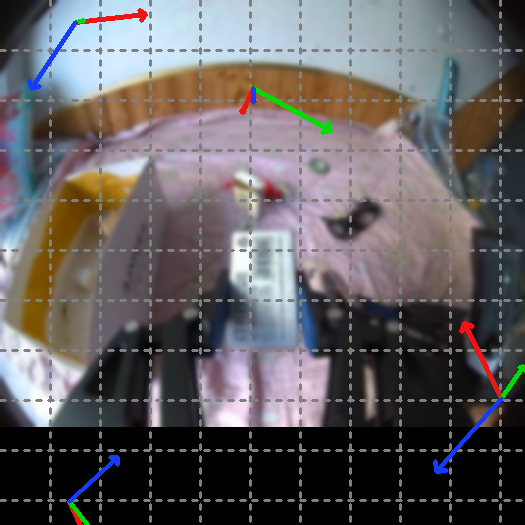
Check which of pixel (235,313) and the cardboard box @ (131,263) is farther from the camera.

the cardboard box @ (131,263)

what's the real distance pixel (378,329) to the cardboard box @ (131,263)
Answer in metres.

0.243 m

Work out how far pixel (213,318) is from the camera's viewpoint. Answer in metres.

0.075 m

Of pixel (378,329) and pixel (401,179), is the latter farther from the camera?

yes

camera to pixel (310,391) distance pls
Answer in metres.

0.173 m

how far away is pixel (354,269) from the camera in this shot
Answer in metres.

0.295 m

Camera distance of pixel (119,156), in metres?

0.481 m

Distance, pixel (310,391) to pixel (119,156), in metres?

0.712 m

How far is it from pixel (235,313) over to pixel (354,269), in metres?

0.258 m

